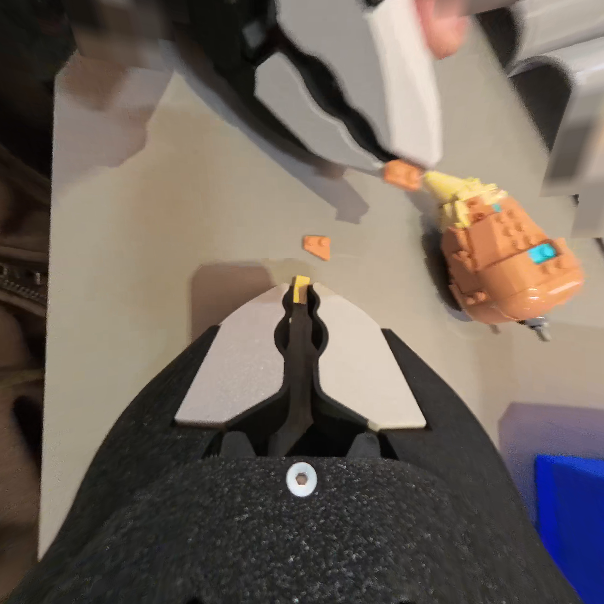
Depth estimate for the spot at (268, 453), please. Approx. 5.6 inches.
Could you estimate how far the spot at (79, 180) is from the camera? Approx. 6.1 inches.
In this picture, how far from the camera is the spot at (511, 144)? Approx. 7.4 inches.
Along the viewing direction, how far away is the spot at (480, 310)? Approx. 5.5 inches.
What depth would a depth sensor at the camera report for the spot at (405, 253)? Approx. 6.6 inches.
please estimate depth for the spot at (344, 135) Approx. 4.4 inches.
